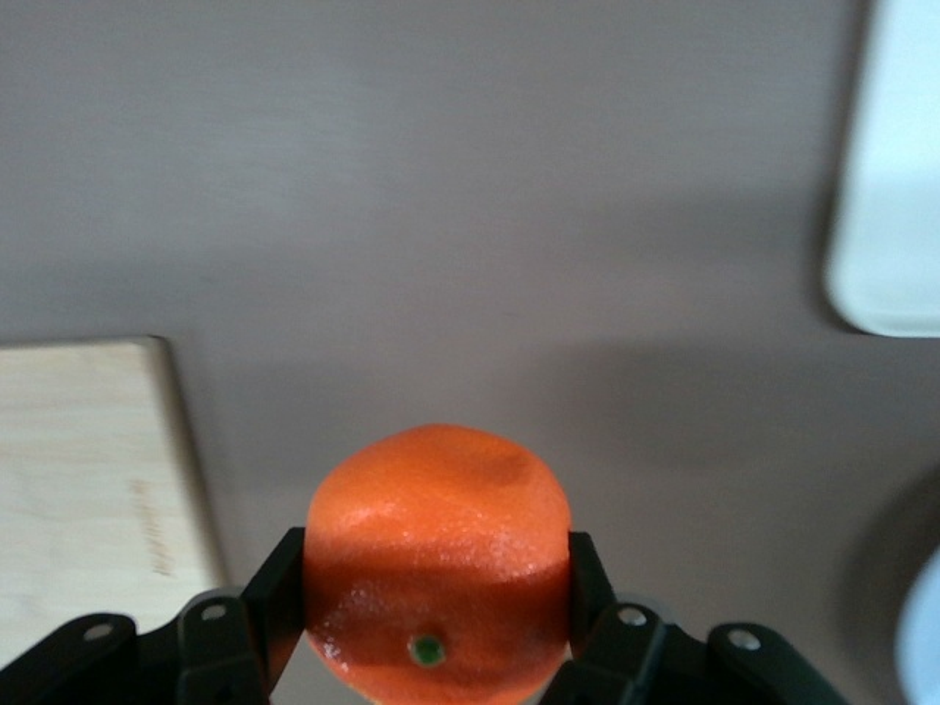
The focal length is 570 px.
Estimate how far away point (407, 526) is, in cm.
12.8
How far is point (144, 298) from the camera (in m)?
0.313
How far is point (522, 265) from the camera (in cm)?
29.1
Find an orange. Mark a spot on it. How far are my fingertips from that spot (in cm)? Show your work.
Where the fingertips would meet: at (438, 574), depth: about 16.4 cm
Orange: at (435, 544), depth: about 12.7 cm
Ahead = object depth - fingertip depth = 12.7 - 16.4 = -3.7 cm
Right of the fingertips: about 0.2 cm
Down from the fingertips: about -2.1 cm
Total distance = sqrt(ahead^2 + right^2 + down^2) = sqrt((-3.7)^2 + 0.2^2 + (-2.1)^2) = 4.3 cm
